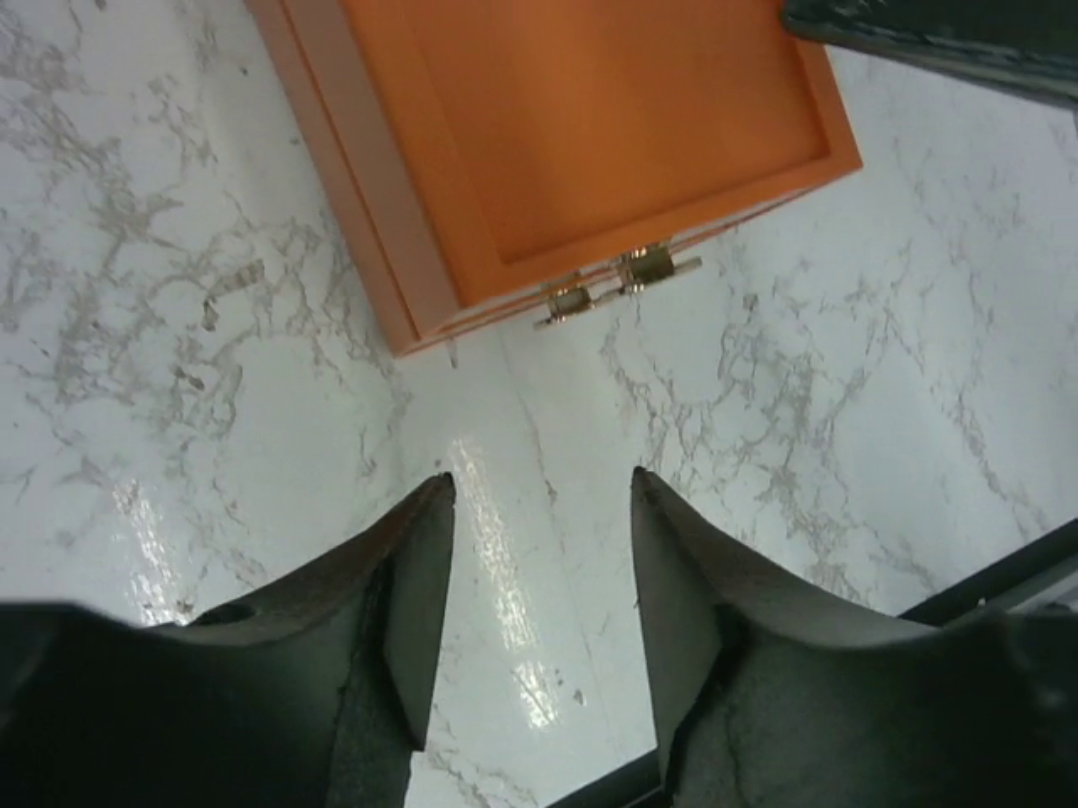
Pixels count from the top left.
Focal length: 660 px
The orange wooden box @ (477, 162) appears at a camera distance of 7.5in.
